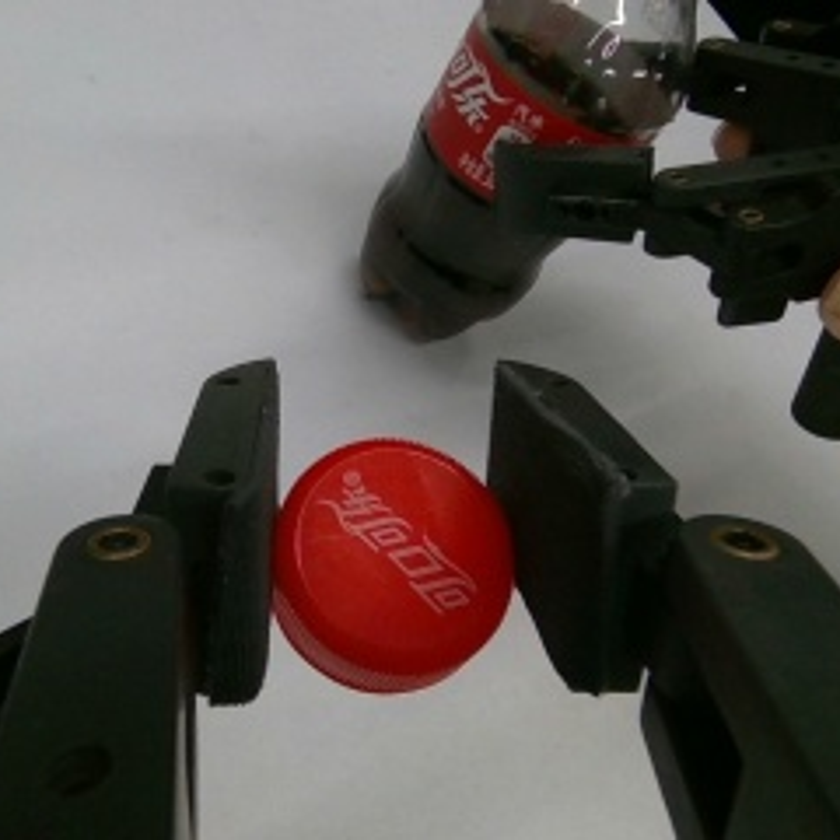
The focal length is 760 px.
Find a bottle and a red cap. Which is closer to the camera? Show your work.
Bottle: at (565, 68), depth ≈ 19.5 cm
Red cap: at (390, 526), depth ≈ 9.0 cm
Compare the depths: 9.0 < 19.5
Closer: red cap
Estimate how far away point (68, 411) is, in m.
0.218
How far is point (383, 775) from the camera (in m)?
0.210
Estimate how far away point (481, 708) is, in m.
0.230
